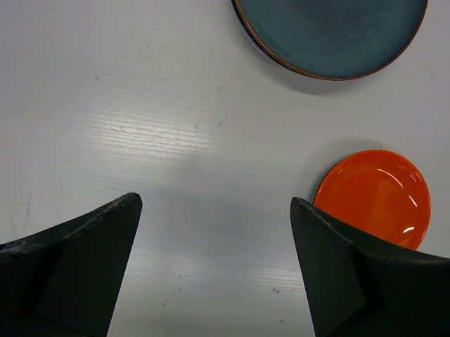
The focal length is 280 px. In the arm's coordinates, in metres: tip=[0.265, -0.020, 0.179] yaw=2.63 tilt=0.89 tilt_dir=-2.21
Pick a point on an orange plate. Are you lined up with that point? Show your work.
Orange plate: pixel (374, 191)
Going straight down, the gripper lands at: (197, 185)
Offset right in the picture ≈ 0.218 m
Offset up in the picture ≈ -0.008 m
Picture right, in the arm's axes = (cos(yaw), sin(yaw)) = (cos(2.63), sin(2.63)) = (-0.872, 0.490)
Picture up, in the arm's axes = (-sin(yaw), cos(yaw)) = (-0.490, -0.872)
Move = offset right × picture right + offset up × picture up = 0.218 × (-0.872, 0.490) + (-0.008) × (-0.490, -0.872) = (-0.186, 0.114) m
Goal = tip + move = (0.265, -0.020) + (-0.186, 0.114) = (0.079, 0.094) m
Length of the move = √((-0.186)² + 0.114²) = 0.218 m
Lined up (within 0.02 m)? 0.218 ≥ 0.02, so no
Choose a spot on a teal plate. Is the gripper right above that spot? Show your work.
Teal plate: pixel (322, 38)
Going straight down, the gripper lands at: (197, 185)
Offset right in the picture ≈ 0.132 m
Offset up in the picture ≈ 0.160 m
Picture right, in the arm's axes = (cos(yaw), sin(yaw)) = (cos(2.63), sin(2.63)) = (-0.872, 0.490)
Picture up, in the arm's axes = (-sin(yaw), cos(yaw)) = (-0.490, -0.872)
Move = offset right × picture right + offset up × picture up = 0.132 × (-0.872, 0.490) + 0.160 × (-0.490, -0.872) = (-0.194, -0.075) m
Goal = tip + move = (0.265, -0.020) + (-0.194, -0.075) = (0.071, -0.095) m
Length of the move = √((-0.194)² + (-0.075)²) = 0.208 m
Lined up (within 0.02 m)? 0.208 ≥ 0.02, so no
